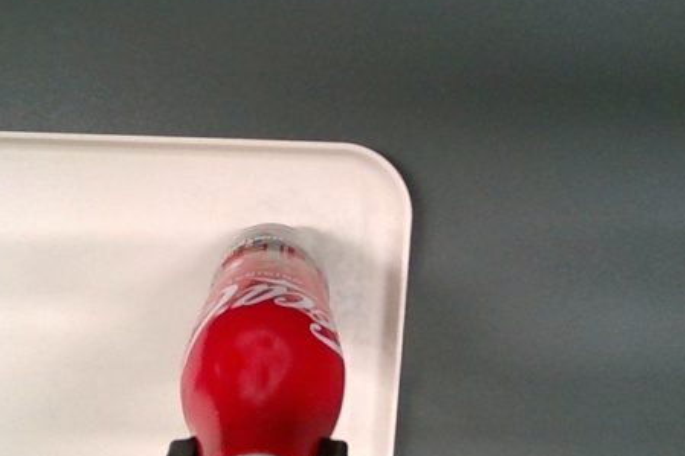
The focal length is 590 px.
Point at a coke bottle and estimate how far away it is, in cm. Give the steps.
Pixel: (263, 380)
Edges: (186, 423), (319, 444)
Size in the image = √((319 - 186)² + (444 - 423)²) = 135 px
True size ≈ 3.6 cm
Distance from the camera = focal length · true size / size in the image = 590 · 3.6 / 135 = 15.7 cm
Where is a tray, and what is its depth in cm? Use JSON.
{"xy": [23, 348], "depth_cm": 32.4}
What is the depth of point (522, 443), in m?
0.310
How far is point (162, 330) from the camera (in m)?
0.316
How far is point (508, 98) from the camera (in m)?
0.285
